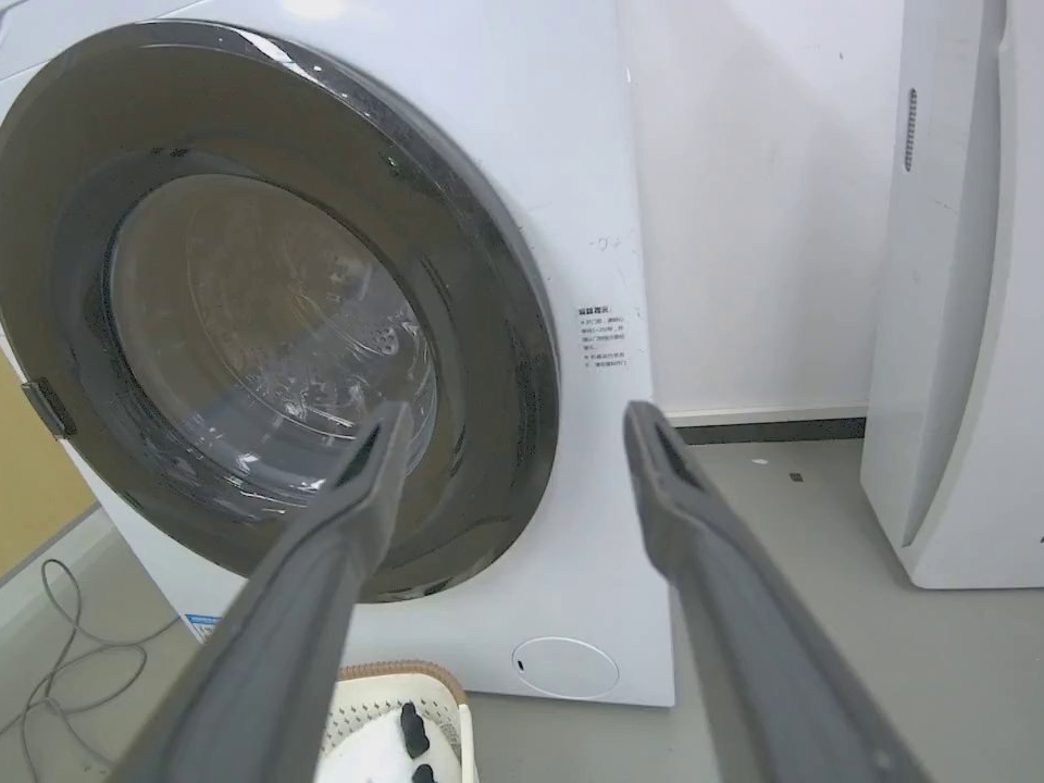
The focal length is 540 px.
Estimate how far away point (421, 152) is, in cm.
30.3
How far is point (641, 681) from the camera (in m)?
0.561
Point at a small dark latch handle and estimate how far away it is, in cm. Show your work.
Position in the image: (46, 408)
Edges: (31, 379), (68, 437)
Apparent size = sqrt((68 - 31)^2 + (437 - 379)^2) = 69 px
True size ≈ 6.0 cm
Depth = focal length * true size / apparent size = 540 * 6.0 / 69 = 47.0 cm
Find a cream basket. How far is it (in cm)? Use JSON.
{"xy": [390, 696], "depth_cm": 55.0}
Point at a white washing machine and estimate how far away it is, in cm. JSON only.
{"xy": [573, 196], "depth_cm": 32.9}
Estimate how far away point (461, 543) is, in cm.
44.8
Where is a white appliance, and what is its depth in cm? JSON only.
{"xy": [1043, 326], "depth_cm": 44.7}
